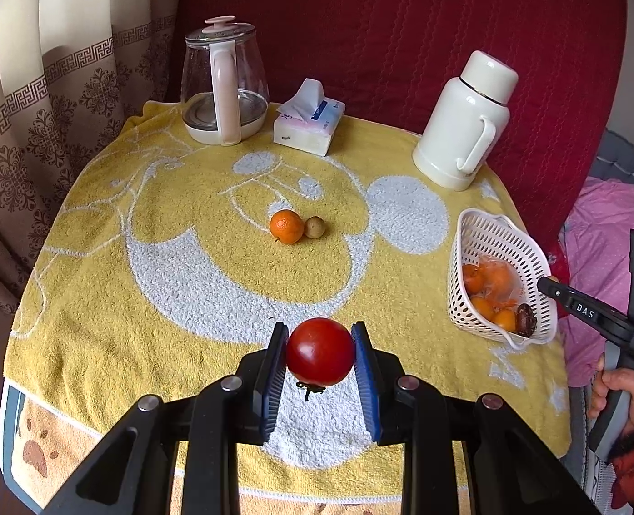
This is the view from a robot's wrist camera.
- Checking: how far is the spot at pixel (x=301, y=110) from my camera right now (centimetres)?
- Estimated at 41 centimetres.
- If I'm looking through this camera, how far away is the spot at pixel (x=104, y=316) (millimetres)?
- Roughly 236 millimetres.
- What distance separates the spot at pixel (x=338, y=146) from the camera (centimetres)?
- 45 centimetres or so.
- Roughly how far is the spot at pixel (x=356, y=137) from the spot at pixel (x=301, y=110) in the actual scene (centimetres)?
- ~12 centimetres
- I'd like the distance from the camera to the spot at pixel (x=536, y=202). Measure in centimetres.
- Approximately 88 centimetres.
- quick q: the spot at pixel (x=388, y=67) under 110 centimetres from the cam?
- yes
